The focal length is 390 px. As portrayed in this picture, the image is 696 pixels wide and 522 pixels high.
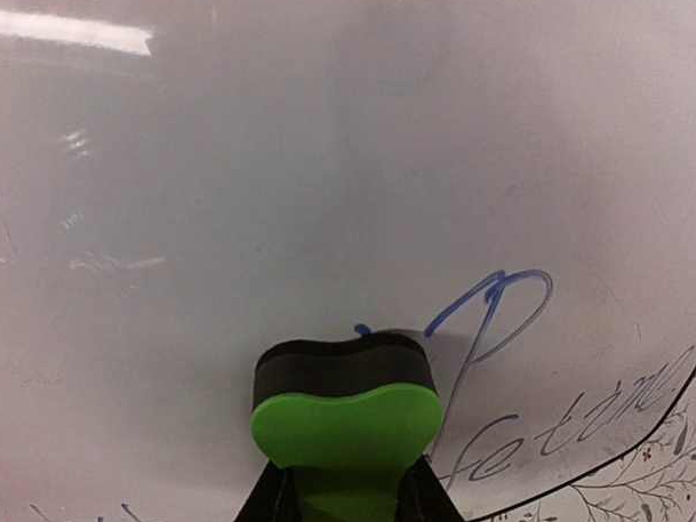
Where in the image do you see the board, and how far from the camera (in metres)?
(318, 157), 0.062 metres

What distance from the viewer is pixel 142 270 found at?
6.7cm

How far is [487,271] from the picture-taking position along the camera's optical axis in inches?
3.20

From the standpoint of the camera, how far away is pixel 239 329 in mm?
78

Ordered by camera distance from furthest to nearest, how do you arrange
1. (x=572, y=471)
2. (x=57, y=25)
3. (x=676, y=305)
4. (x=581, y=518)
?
(x=581, y=518) > (x=572, y=471) > (x=676, y=305) > (x=57, y=25)

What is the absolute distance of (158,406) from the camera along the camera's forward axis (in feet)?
0.283

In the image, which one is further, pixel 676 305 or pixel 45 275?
pixel 676 305

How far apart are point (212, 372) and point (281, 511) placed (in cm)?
3.6

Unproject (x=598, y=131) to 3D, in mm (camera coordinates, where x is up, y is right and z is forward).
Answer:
(27, 53, 68)

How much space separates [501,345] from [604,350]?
50mm

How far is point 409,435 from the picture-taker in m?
0.073

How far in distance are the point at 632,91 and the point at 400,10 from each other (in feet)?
0.184

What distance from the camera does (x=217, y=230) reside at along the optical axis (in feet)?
0.215

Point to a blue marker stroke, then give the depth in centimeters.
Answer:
(490,297), 8.6 centimeters

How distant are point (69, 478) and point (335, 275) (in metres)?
0.128

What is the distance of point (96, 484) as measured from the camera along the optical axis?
0.105 m

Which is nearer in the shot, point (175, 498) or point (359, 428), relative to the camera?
point (359, 428)

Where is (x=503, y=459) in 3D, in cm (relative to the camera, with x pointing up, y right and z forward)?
(-8.2, 6.4, 13.7)

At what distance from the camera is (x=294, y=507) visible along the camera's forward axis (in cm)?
8.0
